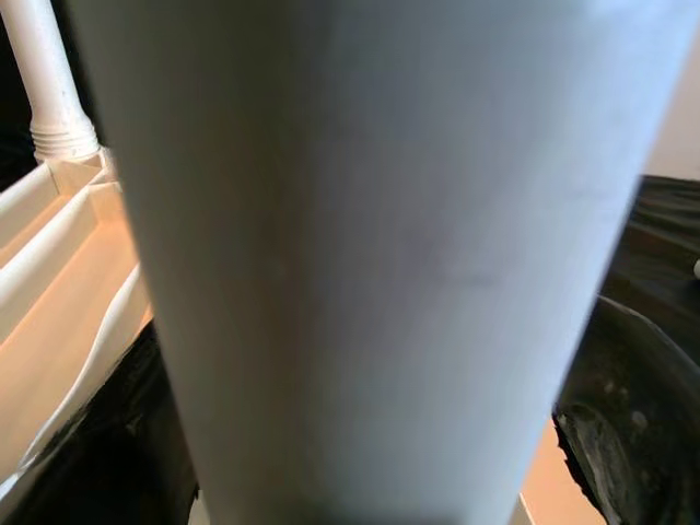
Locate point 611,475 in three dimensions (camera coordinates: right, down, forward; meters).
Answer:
(0.039, 0.032, 0.065)

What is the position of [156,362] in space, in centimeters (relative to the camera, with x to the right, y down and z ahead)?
(-2.8, 1.6, 6.5)

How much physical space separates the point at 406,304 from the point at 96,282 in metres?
0.269

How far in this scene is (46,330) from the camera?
0.757ft

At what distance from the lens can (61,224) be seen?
1.003 feet

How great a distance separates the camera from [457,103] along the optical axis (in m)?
0.040

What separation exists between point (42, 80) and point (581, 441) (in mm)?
416

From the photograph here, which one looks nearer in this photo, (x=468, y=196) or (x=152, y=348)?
(x=468, y=196)

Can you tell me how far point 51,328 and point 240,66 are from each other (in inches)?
9.81

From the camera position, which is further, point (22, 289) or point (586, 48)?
point (22, 289)

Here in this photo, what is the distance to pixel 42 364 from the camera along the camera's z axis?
0.692 ft

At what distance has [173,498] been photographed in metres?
0.066

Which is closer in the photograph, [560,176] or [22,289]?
[560,176]

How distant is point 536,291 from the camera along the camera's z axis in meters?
0.051

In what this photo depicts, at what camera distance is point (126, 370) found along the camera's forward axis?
64 millimetres

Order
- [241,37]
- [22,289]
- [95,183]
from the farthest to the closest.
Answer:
[95,183] > [22,289] > [241,37]

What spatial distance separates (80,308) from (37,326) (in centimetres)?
2.1

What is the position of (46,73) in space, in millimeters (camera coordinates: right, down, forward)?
(-230, -139, 337)

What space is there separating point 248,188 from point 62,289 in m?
0.269

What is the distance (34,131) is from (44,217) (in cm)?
8.7

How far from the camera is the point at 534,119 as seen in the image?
4.2 cm

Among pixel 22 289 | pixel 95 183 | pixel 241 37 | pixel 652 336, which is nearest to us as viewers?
pixel 241 37

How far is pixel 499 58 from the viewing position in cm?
3.9
